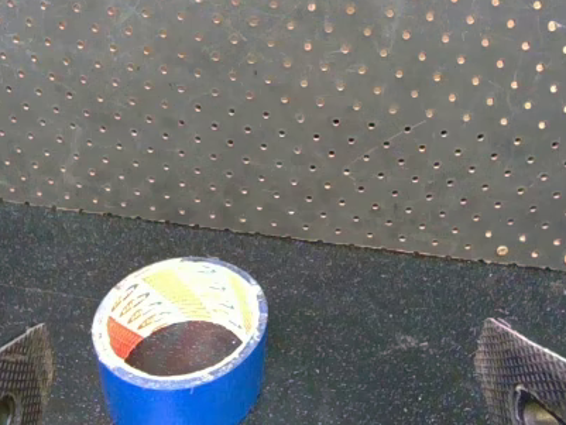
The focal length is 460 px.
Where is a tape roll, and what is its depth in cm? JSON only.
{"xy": [181, 315], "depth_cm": 29.9}
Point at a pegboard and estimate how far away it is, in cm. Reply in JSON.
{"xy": [432, 96], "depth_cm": 31.6}
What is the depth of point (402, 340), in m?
0.296
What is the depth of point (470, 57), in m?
0.301
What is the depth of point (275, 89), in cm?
33.2
